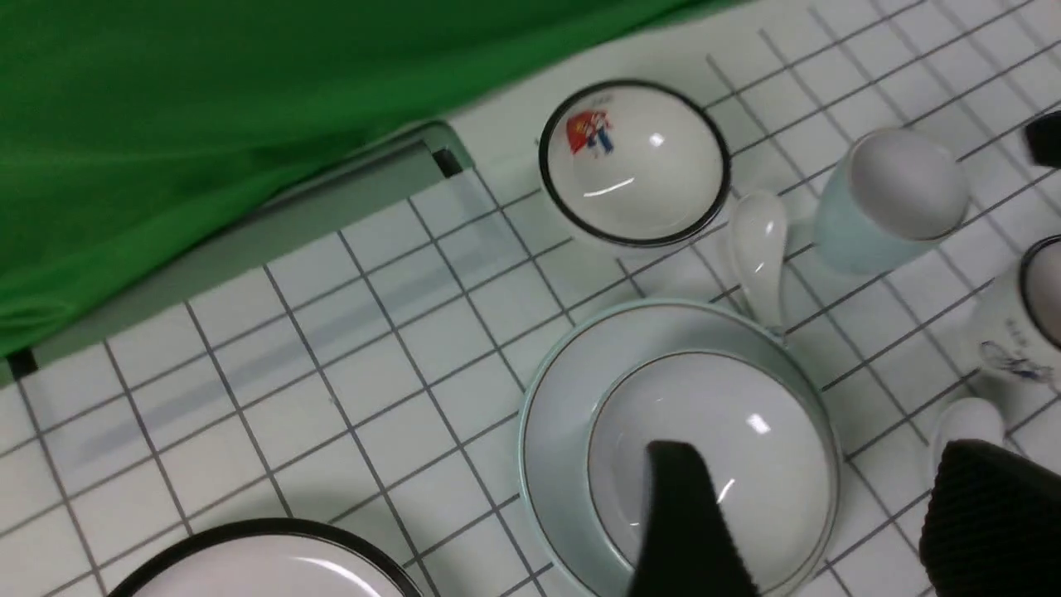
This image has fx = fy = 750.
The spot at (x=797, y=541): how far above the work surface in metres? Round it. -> 0.02 m.
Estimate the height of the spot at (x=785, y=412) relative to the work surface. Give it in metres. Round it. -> 0.03 m.
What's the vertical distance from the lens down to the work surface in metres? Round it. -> 0.42 m.
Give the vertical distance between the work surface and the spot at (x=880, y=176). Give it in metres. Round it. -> 0.05 m.
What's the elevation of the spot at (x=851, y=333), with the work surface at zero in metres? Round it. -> 0.00 m.
